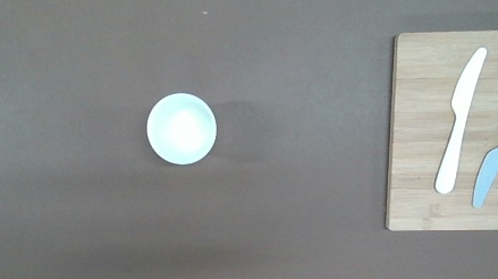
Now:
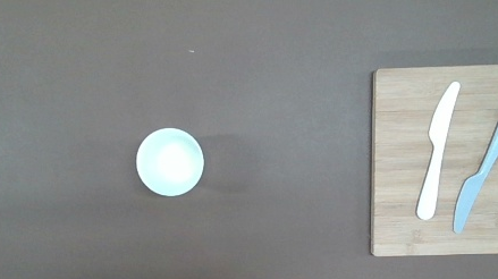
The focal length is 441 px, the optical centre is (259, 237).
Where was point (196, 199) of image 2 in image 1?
[208, 169]
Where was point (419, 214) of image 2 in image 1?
[437, 188]
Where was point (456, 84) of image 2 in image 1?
[483, 50]
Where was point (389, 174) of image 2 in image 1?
[408, 145]
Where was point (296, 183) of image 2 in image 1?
[311, 153]
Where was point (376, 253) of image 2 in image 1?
[391, 227]
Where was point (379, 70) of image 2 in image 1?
[401, 35]
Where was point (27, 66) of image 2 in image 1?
[34, 27]
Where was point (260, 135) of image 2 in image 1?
[274, 103]
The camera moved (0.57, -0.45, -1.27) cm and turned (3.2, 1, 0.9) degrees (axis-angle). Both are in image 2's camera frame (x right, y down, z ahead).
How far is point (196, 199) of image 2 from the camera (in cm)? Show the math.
Match in image 1: (208, 169)
Lens distortion: small
Corrected for the turn = (208, 169) rotated by (-3.2, -1, -0.9) degrees = (200, 195)
Shift in x = 200 - 196 = 4 px, too small to triangulate
Estimated depth ~ 58.3 cm
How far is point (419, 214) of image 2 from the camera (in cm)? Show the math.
Match in image 1: (437, 188)
Lens distortion: small
Corrected for the turn = (437, 188) rotated by (-3.2, -1, -0.9) degrees = (427, 210)
Shift in x = 427 - 419 = 8 px, too small to triangulate
Estimated depth ~ 56.7 cm
